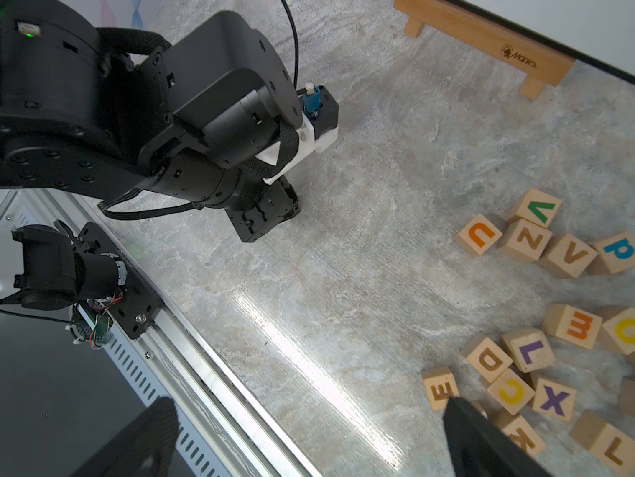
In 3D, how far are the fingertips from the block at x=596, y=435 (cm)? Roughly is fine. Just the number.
31
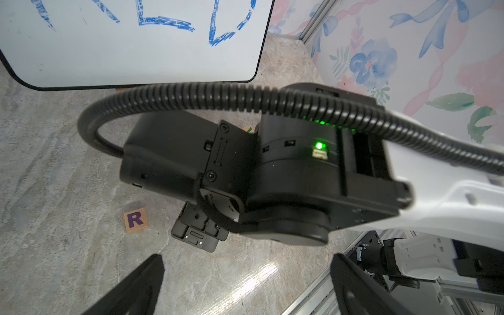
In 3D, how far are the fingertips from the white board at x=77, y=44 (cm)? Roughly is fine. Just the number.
35
